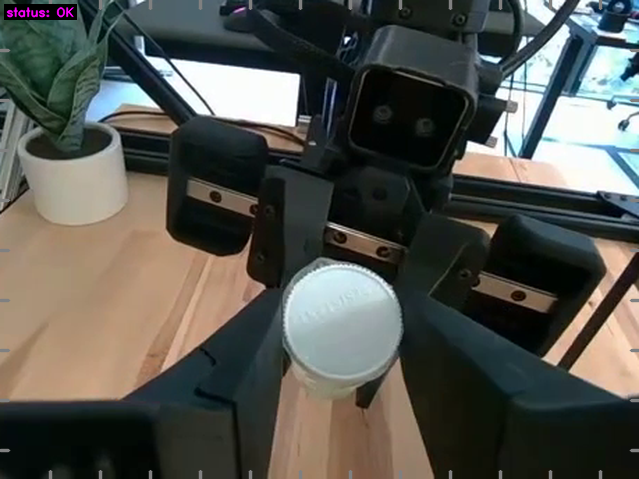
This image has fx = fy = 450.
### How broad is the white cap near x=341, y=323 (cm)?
The white cap near x=341, y=323 has a width of 2.7 centimetres.

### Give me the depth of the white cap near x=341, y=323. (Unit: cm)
Measured from the camera, the white cap near x=341, y=323 is 9.6 centimetres away.

